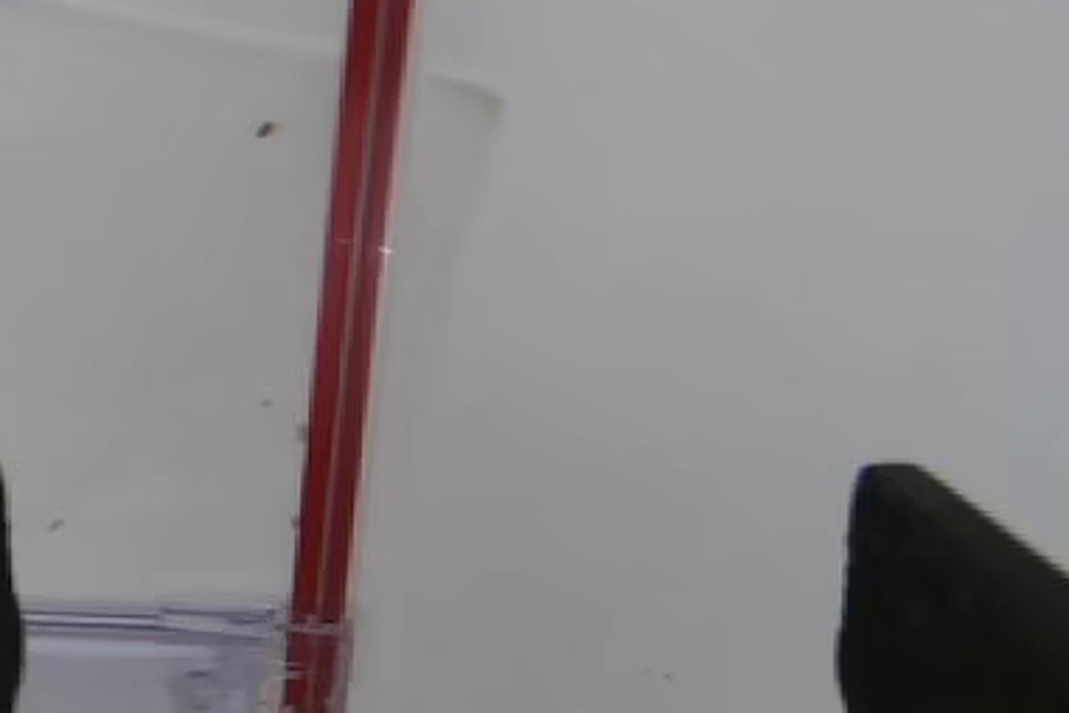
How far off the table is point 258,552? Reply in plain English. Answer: It's 0.0 centimetres up.
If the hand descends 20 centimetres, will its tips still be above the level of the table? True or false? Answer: False.
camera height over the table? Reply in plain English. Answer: The camera is at 22.9 centimetres.
